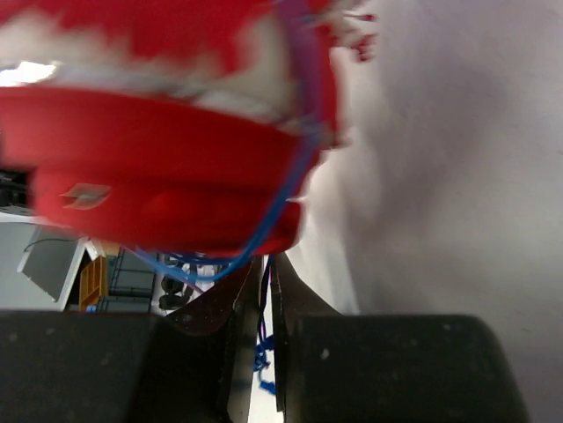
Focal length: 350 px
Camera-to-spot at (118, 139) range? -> 6.4 centimeters
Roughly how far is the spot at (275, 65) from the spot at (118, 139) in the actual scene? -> 3.5 centimeters
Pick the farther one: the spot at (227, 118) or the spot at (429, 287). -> The spot at (429, 287)
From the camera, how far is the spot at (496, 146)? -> 8.4 centimeters
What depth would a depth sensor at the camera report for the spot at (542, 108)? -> 7.4 centimeters
